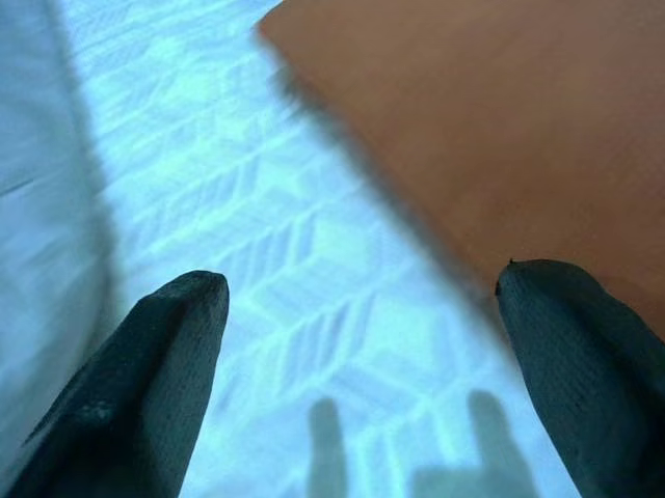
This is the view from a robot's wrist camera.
- how much further back is the point at <280, 43> compared to the point at <554, 323>
A rough figure will do. Spell it out.
- twenty-one centimetres
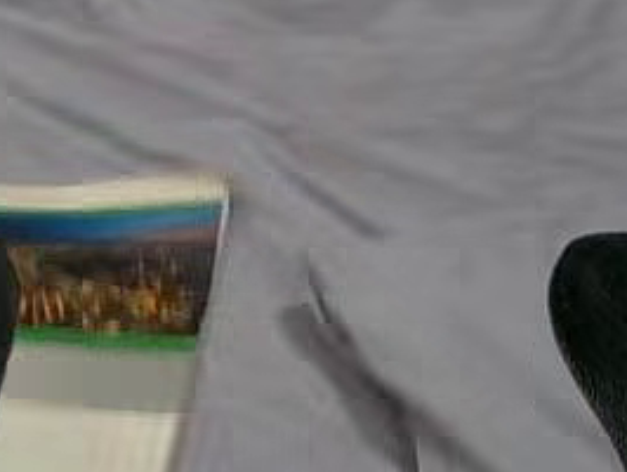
- how much further back is the point at <503, 74> compared to the point at <187, 263>
A rough figure will do. Spell it out.
- ten centimetres
